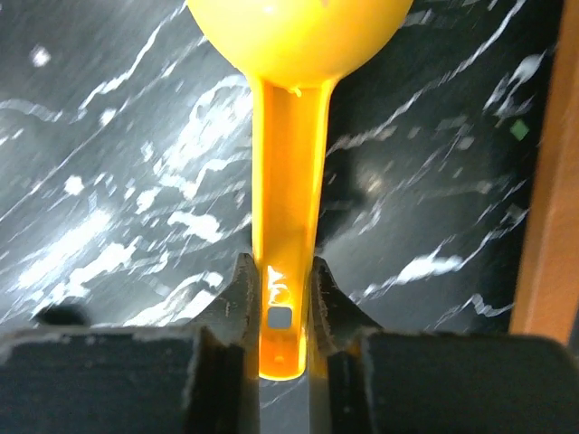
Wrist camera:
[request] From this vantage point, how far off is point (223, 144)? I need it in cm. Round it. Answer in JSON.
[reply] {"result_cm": 13}
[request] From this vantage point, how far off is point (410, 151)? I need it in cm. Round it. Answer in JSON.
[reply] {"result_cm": 13}
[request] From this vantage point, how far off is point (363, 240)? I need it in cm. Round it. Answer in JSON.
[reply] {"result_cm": 15}
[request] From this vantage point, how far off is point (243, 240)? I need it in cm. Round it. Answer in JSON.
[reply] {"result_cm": 16}
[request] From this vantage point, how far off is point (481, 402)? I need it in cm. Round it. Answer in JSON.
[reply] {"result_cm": 3}
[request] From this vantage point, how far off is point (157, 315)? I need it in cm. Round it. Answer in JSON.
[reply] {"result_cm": 18}
